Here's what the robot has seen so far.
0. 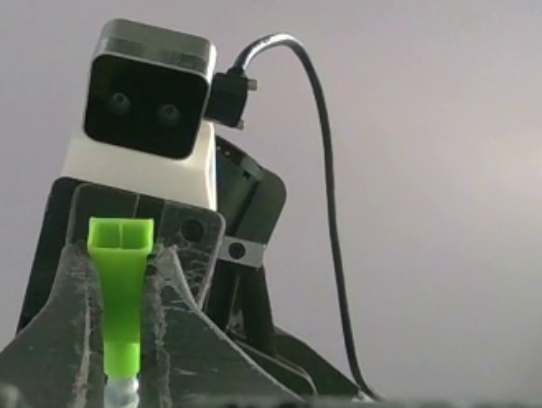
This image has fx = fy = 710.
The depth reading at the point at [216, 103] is 0.252 m.
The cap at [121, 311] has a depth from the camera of 0.106 m.
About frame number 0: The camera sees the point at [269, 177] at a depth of 0.343 m.
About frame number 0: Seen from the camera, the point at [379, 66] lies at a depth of 0.768 m.
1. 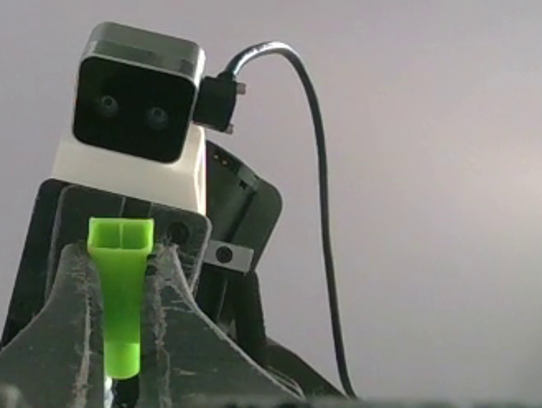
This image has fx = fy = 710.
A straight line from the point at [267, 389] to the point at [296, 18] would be 0.718 m long.
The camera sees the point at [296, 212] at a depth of 0.737 m.
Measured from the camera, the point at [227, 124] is 0.255 m away.
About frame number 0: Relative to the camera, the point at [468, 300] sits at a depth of 0.757 m.
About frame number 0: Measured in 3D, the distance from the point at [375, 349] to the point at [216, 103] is 0.530 m.
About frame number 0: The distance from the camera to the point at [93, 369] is 0.086 m.
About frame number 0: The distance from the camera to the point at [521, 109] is 0.786 m.
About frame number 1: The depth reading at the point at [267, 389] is 0.081 m.
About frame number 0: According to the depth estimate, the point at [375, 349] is 0.737 m from the camera.
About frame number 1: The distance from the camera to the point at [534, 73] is 0.800 m.
